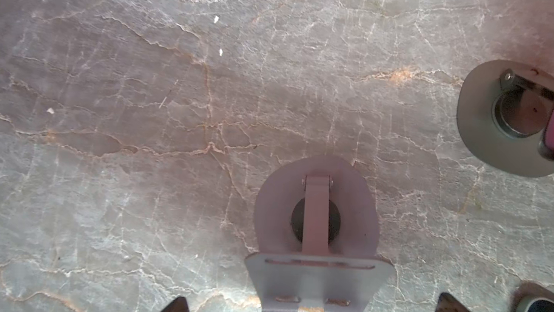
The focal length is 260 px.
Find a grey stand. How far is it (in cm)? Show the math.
Location: (508, 93)
Edges: (505, 60), (512, 173)
Apparent size = √((512 - 505)² + (173 - 60)²) = 113 px
Physical size ≈ 8.2 cm
Distance = focal length · physical size / apparent size = 260 · 8.2 / 113 = 18.9 cm
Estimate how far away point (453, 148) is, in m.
0.183
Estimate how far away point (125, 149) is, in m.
0.189
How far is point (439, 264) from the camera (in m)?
0.168
